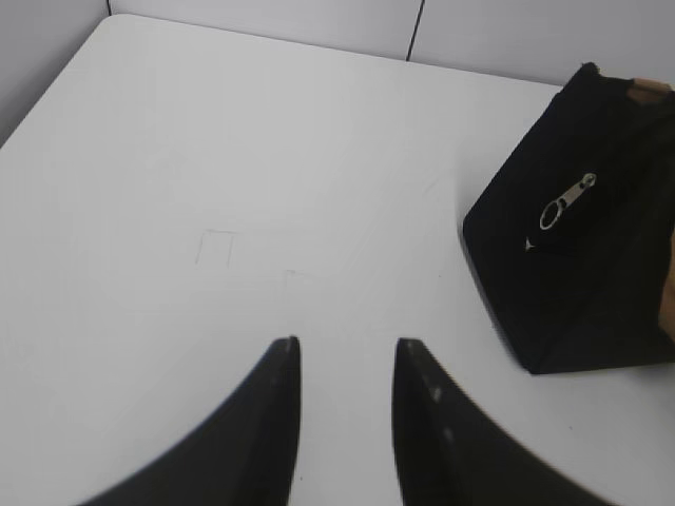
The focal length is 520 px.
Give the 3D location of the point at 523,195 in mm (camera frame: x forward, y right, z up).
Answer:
(399, 141, 33)

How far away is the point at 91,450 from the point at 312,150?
1.132 feet

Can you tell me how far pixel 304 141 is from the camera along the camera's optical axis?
0.560 metres

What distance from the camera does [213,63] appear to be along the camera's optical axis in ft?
2.082

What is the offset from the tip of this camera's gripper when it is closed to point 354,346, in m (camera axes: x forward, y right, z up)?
(0.291, 0.009, -0.054)

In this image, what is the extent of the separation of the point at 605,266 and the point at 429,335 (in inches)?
5.82

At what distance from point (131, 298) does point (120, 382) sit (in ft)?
0.218

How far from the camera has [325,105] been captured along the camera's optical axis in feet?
1.993

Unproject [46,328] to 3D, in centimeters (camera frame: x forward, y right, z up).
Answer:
(37.1, -20.8, -6.4)

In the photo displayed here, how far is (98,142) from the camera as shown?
50.7 cm

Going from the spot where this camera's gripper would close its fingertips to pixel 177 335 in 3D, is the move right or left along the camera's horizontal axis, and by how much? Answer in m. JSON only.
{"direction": "left", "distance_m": 0.125}

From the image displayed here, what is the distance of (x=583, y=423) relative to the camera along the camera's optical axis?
15.84 inches

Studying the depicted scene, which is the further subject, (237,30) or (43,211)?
(237,30)

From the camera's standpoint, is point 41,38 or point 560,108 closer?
point 560,108

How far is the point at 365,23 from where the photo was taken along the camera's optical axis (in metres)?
0.662

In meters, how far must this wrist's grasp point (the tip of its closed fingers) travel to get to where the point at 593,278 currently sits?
0.280

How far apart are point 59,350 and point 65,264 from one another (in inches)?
3.02

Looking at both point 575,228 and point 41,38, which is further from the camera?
point 41,38

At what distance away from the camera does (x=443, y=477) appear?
74 mm

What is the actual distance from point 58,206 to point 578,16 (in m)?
0.604

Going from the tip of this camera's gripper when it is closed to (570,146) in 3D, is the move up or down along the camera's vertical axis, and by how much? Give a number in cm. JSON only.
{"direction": "up", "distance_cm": 9.4}

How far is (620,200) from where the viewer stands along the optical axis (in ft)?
1.037

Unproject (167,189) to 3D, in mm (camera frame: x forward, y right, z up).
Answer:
(483, -161, 46)

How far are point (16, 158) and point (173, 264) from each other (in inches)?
7.57

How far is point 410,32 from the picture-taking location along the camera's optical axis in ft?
2.185
